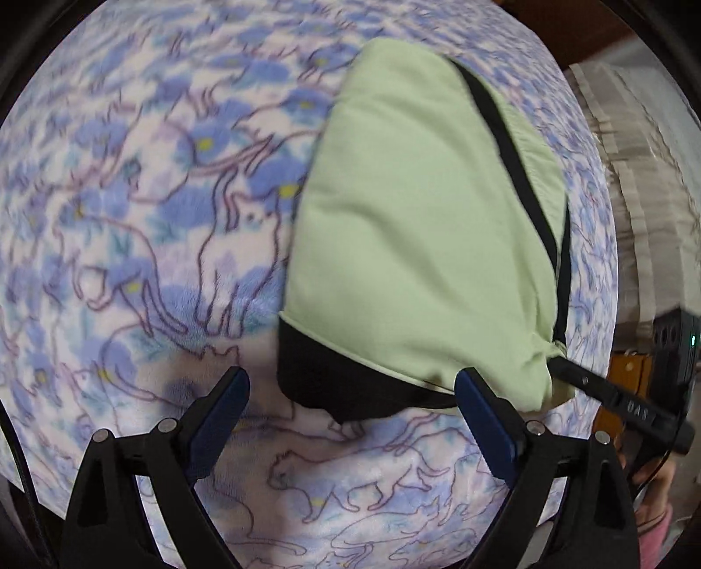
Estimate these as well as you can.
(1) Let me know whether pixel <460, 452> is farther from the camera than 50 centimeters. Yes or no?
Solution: No
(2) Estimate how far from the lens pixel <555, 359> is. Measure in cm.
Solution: 17.4 centimeters
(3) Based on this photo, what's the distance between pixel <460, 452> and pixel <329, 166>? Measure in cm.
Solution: 27.0 centimeters
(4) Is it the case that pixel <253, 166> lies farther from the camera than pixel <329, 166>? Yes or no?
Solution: Yes
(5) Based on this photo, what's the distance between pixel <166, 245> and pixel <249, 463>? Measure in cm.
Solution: 16.7 centimeters
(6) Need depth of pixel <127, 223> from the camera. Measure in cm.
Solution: 14.3 centimeters
